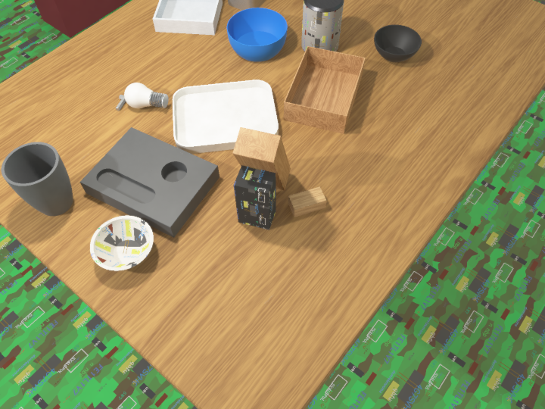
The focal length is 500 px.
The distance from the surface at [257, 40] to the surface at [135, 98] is 0.29 m.
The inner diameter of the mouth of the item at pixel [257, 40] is 0.11 m.
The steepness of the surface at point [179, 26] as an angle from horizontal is 90 degrees.
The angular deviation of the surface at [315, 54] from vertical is 0 degrees.
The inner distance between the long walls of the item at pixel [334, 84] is 0.11 m.
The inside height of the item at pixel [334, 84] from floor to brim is 0.04 m.
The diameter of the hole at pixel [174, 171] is 0.04 m.
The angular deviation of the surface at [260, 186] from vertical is 89 degrees.
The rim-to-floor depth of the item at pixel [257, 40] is 0.05 m.
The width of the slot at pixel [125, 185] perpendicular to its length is 0.03 m.
